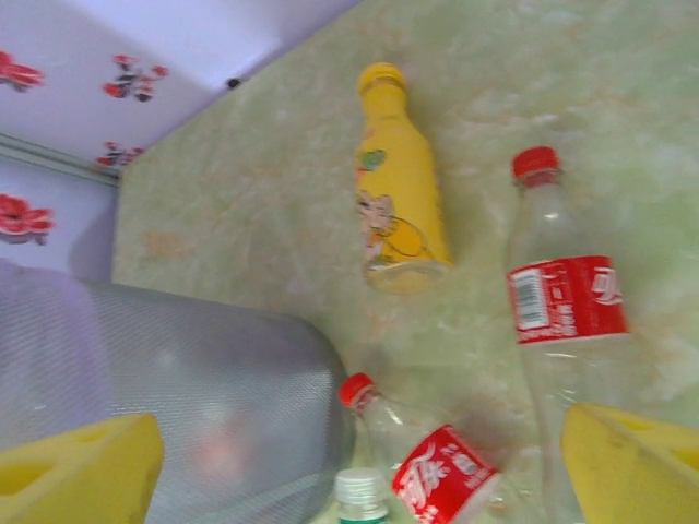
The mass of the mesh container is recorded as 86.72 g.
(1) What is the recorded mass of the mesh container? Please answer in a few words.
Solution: It is 86.72 g.
(2) Which of the spot at x=358, y=491 and the red-capped bottle at x=563, y=295 is the camera farther from?
Solution: spot at x=358, y=491
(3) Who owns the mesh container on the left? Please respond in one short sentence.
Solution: The photograph does not show who owns the mesh container, so I cannot tell.
(4) camera to the yellow bottle at x=399, y=209 distance pls
Give it in metres.
Solution: 0.308
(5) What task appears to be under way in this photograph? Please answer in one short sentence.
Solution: The gripper appears to be collecting or sorting bottles, possibly into the mesh container nearby.
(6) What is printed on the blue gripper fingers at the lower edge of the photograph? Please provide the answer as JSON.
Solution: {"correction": "The gripper fingers are yellow, not blue.", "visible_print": null}
